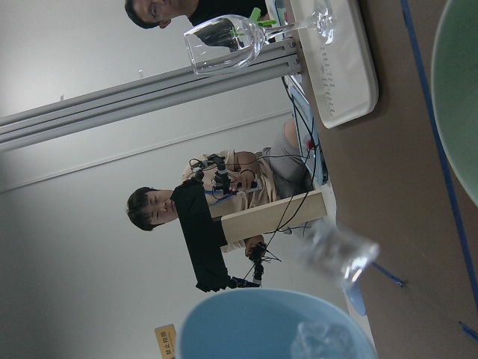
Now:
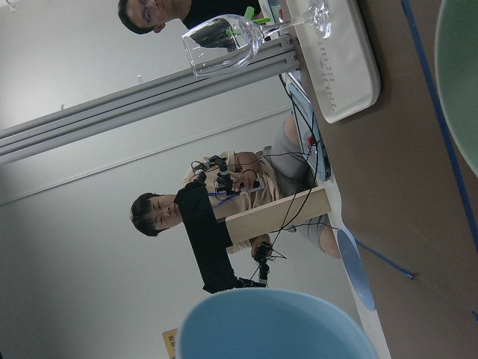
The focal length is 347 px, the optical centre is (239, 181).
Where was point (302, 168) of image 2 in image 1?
[300, 171]
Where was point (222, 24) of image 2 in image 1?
[226, 24]
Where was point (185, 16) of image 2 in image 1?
[191, 14]
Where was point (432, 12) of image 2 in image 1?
[432, 24]
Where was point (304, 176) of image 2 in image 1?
[302, 179]
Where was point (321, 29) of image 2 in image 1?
[324, 34]
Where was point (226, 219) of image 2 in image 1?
[222, 218]
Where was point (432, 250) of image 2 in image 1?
[422, 260]
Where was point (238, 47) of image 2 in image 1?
[240, 48]
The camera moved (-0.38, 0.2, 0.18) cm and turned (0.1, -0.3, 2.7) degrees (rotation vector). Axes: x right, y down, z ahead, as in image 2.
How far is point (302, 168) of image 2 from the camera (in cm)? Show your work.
In image 1: (300, 171)
Lens distortion: small
Corrected for the turn = (300, 171) rotated by (-0.1, 0.3, -2.7) degrees = (301, 169)
Shift in x = 301 - 302 = -1 px, too small to triangulate
Depth by eye: about 157.1 cm
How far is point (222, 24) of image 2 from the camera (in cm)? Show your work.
In image 1: (226, 24)
Lens distortion: small
Corrected for the turn = (226, 24) rotated by (-0.1, 0.3, -2.7) degrees = (220, 26)
Shift in x = 220 - 222 = -2 px, too small to triangulate
Depth by eye: about 45.9 cm
